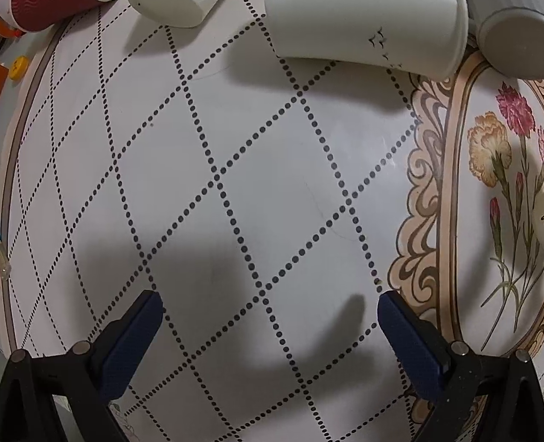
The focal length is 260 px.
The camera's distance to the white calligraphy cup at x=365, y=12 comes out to 8 cm.
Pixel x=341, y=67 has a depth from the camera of 13 cm.
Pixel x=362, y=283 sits 13 cm from the camera.
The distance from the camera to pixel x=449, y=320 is 12 cm.
